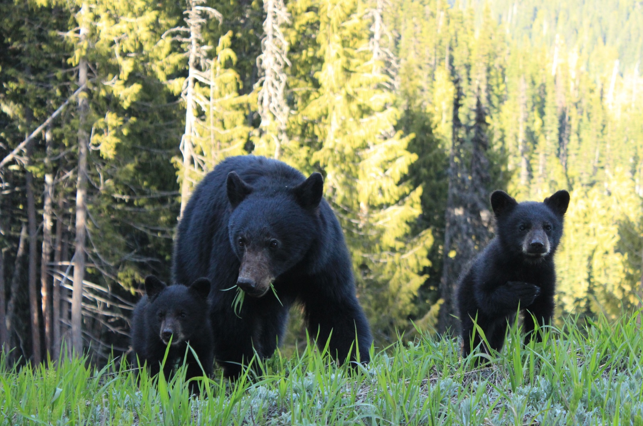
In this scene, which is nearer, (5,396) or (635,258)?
(5,396)

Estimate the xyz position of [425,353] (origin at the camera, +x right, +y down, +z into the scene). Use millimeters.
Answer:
(648, 879, 3908)

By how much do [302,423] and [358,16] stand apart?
2034 centimetres

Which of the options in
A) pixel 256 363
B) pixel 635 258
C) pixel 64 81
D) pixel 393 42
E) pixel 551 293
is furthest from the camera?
pixel 393 42

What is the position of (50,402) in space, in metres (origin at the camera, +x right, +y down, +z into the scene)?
(-1.45, 1.02, 3.36)

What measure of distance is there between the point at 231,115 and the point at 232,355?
16.6 m

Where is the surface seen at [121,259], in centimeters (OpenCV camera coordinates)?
(-646, 150, 2019)

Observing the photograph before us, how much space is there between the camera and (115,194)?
802 inches

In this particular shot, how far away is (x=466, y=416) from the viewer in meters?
2.81

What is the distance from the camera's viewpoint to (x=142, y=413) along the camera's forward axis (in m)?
3.27

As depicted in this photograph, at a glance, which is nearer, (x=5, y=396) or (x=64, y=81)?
(x=5, y=396)

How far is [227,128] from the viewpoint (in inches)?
837

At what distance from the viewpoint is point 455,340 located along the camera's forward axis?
5.53 meters

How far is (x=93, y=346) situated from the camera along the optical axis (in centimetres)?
2064

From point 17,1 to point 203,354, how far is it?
745 inches

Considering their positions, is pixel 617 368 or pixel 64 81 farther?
pixel 64 81

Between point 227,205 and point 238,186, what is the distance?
450 mm

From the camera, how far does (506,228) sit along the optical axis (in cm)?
445

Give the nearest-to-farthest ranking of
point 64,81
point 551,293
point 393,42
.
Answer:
point 551,293 < point 64,81 < point 393,42

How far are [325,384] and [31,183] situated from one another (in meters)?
20.2

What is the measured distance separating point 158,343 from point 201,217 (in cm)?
137

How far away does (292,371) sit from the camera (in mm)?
3400

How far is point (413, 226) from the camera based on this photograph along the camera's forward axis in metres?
34.6
